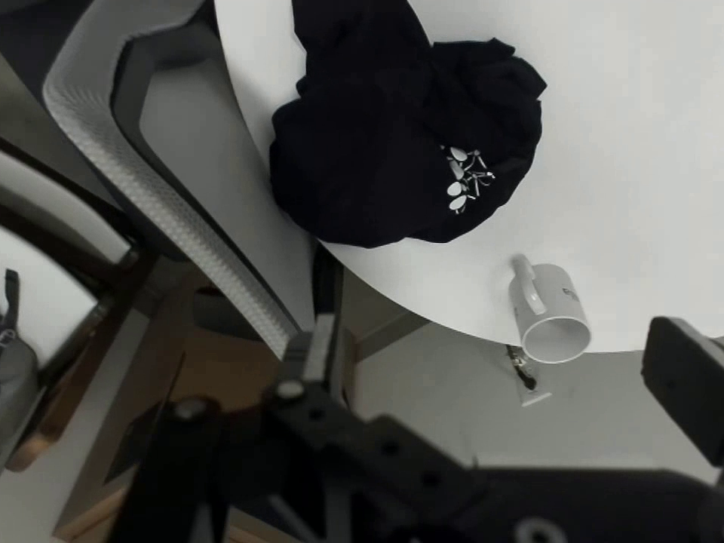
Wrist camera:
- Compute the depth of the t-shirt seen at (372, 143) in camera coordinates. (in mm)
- approx. 521 mm
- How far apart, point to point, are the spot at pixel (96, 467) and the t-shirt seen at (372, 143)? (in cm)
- approx. 112.5 cm
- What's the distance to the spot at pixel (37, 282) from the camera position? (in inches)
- approx. 40.5 in
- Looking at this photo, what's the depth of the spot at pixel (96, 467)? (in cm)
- approx. 128.1 cm
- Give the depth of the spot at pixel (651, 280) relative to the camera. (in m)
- approx. 0.708 m
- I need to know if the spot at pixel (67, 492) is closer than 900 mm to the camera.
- no
